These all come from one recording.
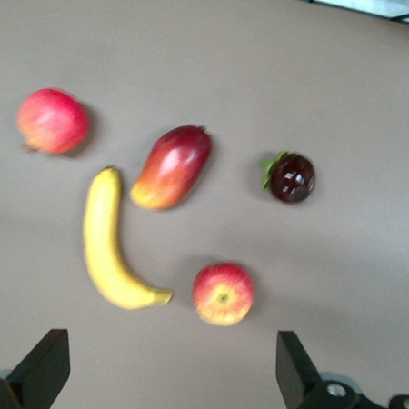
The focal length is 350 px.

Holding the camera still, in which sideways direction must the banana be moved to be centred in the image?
right
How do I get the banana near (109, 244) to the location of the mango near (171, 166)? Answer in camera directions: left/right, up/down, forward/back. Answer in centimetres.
right by 8.1cm; up by 9.5cm; back by 3.2cm
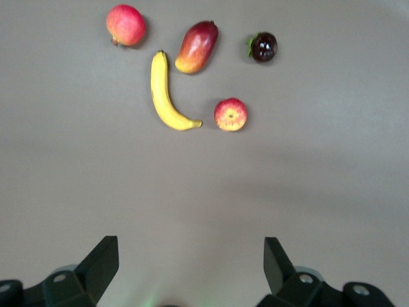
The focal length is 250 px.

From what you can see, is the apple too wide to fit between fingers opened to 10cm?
no
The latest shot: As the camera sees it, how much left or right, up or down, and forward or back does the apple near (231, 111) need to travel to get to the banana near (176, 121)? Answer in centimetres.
left by 12.2cm; down by 1.5cm; forward by 3.9cm
